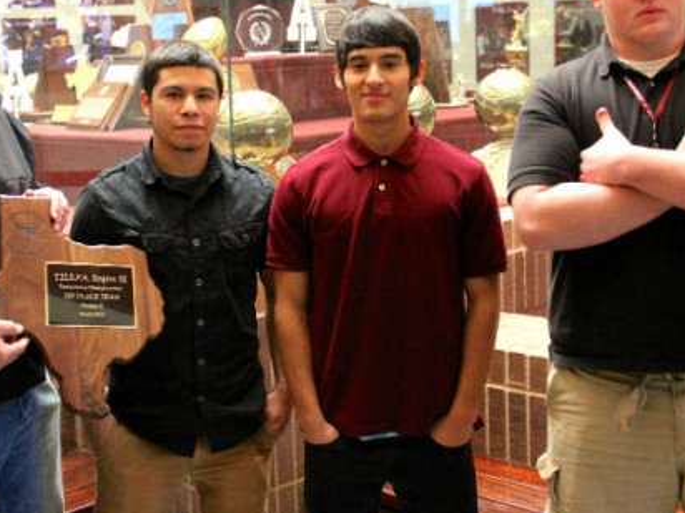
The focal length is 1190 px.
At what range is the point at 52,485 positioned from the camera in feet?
7.11

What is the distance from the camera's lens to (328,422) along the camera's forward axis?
84.8 inches

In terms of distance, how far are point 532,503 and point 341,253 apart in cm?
130

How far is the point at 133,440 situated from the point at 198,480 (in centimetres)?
16

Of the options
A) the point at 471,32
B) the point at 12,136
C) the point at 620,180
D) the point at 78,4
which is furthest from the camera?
the point at 471,32

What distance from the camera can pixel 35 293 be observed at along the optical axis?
205 centimetres

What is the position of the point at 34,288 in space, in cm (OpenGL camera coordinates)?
(-53, -5, -205)

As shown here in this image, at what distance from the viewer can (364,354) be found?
2.11m

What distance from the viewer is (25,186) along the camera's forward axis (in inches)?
83.8

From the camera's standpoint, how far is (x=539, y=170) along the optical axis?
6.48 feet

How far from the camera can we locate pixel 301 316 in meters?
2.15

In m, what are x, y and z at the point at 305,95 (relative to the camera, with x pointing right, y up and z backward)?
(-0.12, 0.53, -3.90)

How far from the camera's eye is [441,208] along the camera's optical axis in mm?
2089

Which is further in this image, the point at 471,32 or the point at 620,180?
the point at 471,32

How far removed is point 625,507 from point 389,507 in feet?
4.53

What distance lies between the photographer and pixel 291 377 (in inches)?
84.8

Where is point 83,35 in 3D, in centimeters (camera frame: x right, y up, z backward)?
(-86, 74, -395)

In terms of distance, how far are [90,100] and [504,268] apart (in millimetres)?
1993

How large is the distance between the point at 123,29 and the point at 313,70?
633 mm

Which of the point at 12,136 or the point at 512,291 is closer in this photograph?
the point at 12,136

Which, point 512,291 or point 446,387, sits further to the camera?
point 512,291

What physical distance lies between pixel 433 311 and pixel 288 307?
0.85 ft

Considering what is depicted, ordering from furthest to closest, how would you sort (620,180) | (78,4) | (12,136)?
(78,4)
(12,136)
(620,180)
